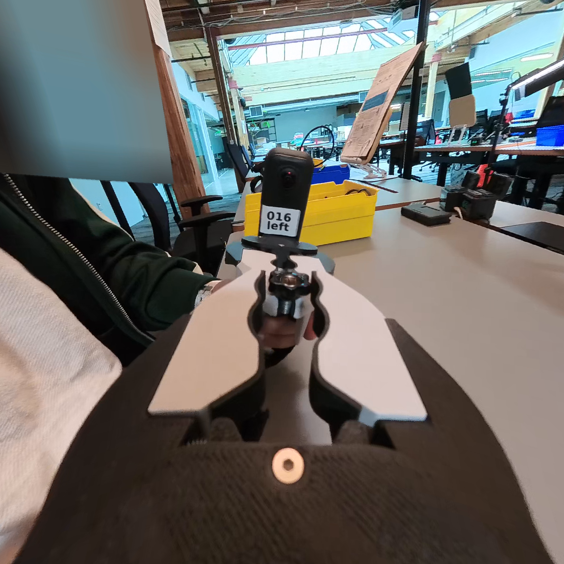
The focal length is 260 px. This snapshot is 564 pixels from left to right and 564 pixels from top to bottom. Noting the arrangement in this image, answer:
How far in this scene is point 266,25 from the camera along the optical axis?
467.1 cm

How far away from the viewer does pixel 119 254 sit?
0.35 metres

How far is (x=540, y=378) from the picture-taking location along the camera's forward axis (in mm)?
225

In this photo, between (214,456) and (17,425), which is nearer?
(214,456)

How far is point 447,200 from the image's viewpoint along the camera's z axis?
2.188 feet

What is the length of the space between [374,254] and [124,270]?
419 mm

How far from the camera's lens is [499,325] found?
0.29 meters

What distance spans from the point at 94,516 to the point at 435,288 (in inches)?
16.51

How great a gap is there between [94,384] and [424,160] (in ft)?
11.35

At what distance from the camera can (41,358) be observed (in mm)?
238

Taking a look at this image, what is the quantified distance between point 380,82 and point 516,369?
140.0 cm

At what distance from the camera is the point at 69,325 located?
26.1 centimetres

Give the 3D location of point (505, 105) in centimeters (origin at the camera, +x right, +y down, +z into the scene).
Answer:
(148.7, -116.8, 169.0)

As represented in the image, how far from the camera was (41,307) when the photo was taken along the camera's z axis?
0.24 m

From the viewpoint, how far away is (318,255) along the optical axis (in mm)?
235

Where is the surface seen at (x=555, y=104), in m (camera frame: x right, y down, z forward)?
(2.741, -1.773, 2.541)

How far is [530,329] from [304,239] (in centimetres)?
39.4

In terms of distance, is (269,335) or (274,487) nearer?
(274,487)

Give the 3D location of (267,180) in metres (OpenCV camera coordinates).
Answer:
(-0.012, -0.094, 0.242)

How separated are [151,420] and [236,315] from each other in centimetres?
4.1
